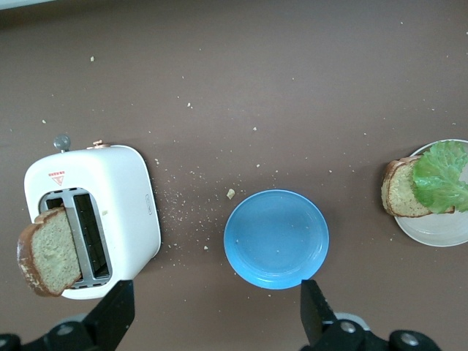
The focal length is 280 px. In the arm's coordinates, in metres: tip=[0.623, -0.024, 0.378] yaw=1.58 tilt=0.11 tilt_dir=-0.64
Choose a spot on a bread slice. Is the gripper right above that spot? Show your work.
Bread slice: pixel (46, 251)
Going straight down, the gripper lands at: (244, 176)
Error right in the image ~ -0.248 m
Error up in the image ~ -0.062 m
Image right, in the arm's axes = (cos(yaw), sin(yaw)) = (cos(1.58), sin(1.58)) = (-0.009, 1.000)
Image up, in the arm's axes = (-sin(yaw), cos(yaw)) = (-1.000, -0.009)
Move = error right * image right + error up * image up = -0.248 * (-0.009, 1.000) + (-0.062) * (-1.000, -0.009) = (0.064, -0.247) m
Goal = tip + move = (0.623, -0.024) + (0.064, -0.247) = (0.687, -0.271) m
Length of the move = sqrt(0.064**2 + (-0.247)**2) = 0.255 m
Lined up (within 0.02 m)? 0.255 >= 0.02, so no
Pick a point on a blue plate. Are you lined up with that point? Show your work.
Blue plate: pixel (276, 230)
Going straight down, the gripper lands at: (244, 176)
Error right in the image ~ 0.062 m
Error up in the image ~ -0.106 m
Image right, in the arm's axes = (cos(yaw), sin(yaw)) = (cos(1.58), sin(1.58)) = (-0.009, 1.000)
Image up, in the arm's axes = (-sin(yaw), cos(yaw)) = (-1.000, -0.009)
Move = error right * image right + error up * image up = 0.062 * (-0.009, 1.000) + (-0.106) * (-1.000, -0.009) = (0.105, 0.063) m
Goal = tip + move = (0.623, -0.024) + (0.105, 0.063) = (0.728, 0.039) m
Length of the move = sqrt(0.105**2 + 0.063**2) = 0.122 m
Lined up (within 0.02 m)? 0.122 >= 0.02, so no
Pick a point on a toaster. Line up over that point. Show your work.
Toaster: pixel (101, 183)
Going straight down, the gripper lands at: (244, 176)
Error right in the image ~ -0.194 m
Error up in the image ~ 0.018 m (measured in the arm's xy plane; from this camera angle, the point appears below the landing spot)
Image right, in the arm's axes = (cos(yaw), sin(yaw)) = (cos(1.58), sin(1.58)) = (-0.009, 1.000)
Image up, in the arm's axes = (-sin(yaw), cos(yaw)) = (-1.000, -0.009)
Move = error right * image right + error up * image up = -0.194 * (-0.009, 1.000) + 0.018 * (-1.000, -0.009) = (-0.016, -0.194) m
Goal = tip + move = (0.623, -0.024) + (-0.016, -0.194) = (0.607, -0.218) m
Length of the move = sqrt((-0.016)**2 + (-0.194)**2) = 0.195 m
Lined up to begin with (within 0.02 m)? 0.195 >= 0.02, so no
